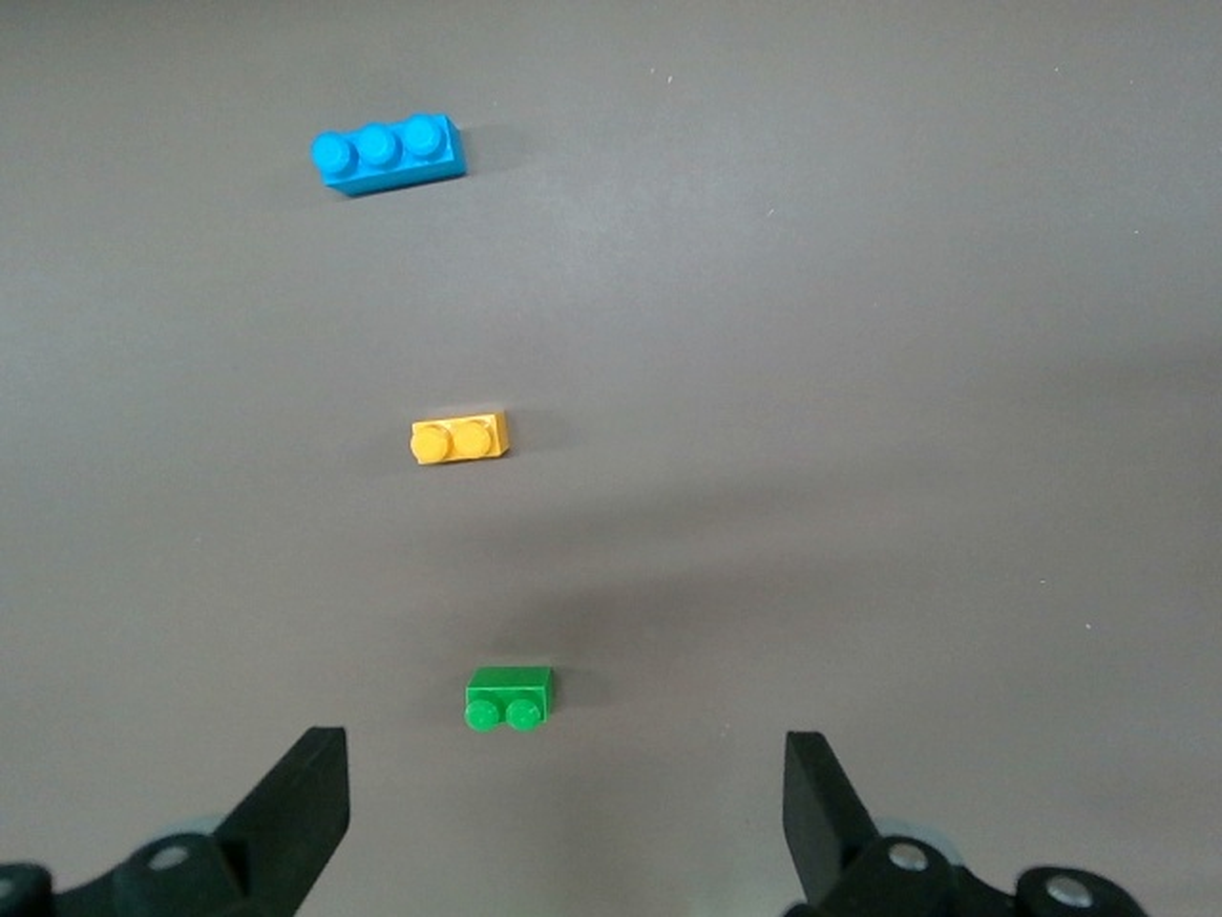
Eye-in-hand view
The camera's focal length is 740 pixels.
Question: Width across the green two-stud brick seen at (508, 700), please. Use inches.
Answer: 1.9 in

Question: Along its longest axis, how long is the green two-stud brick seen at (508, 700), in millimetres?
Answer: 68 mm

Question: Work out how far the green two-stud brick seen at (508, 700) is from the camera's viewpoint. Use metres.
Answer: 0.576 m

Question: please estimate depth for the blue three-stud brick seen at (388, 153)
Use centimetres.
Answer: 50.4 cm

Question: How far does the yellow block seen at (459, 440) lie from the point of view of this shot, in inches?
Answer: 21.1 in

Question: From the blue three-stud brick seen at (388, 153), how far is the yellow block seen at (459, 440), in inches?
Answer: 8.0 in

